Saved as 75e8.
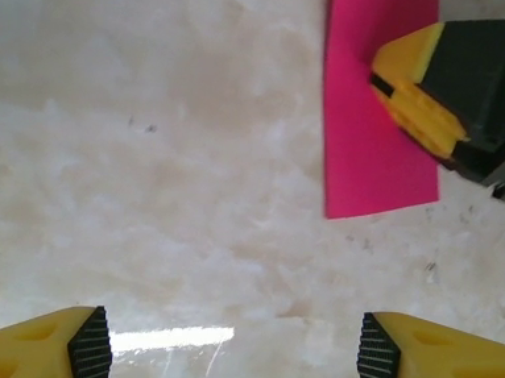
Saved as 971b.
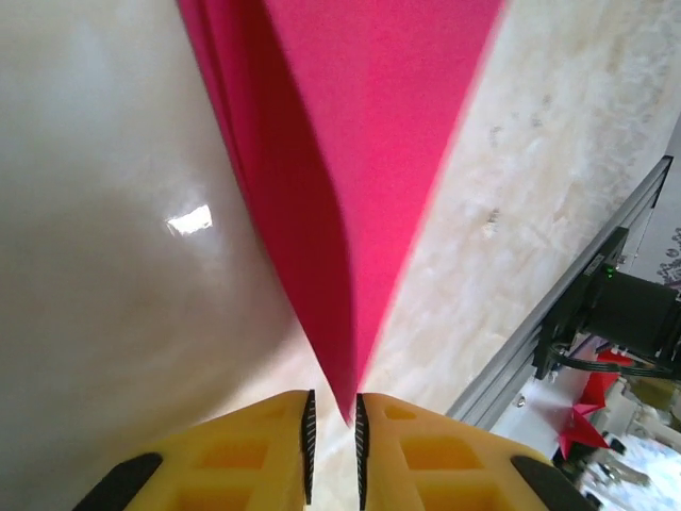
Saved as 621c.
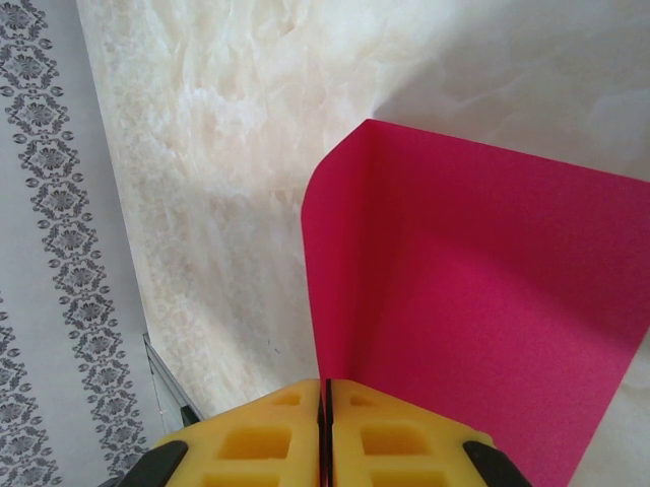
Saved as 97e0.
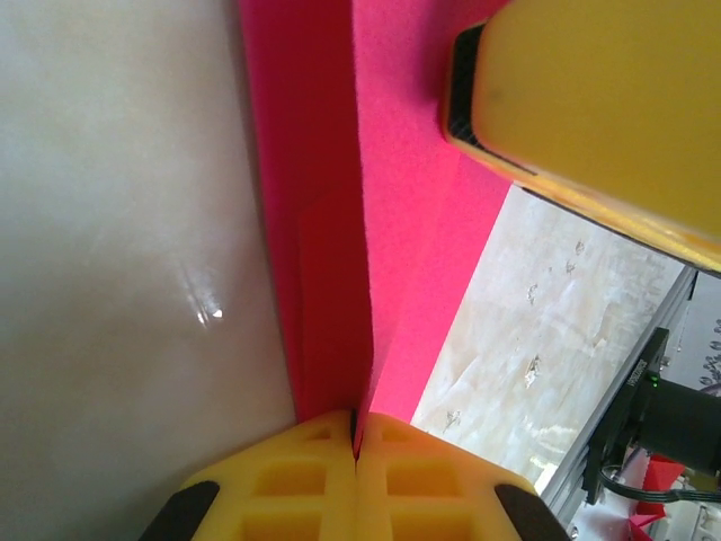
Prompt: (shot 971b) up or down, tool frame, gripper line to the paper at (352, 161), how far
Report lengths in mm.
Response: 52 millimetres up

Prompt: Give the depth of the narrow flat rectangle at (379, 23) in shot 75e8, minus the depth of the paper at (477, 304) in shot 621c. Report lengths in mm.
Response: 180 millimetres

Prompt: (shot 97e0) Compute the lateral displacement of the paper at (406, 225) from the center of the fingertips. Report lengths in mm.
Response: 9 millimetres to the right

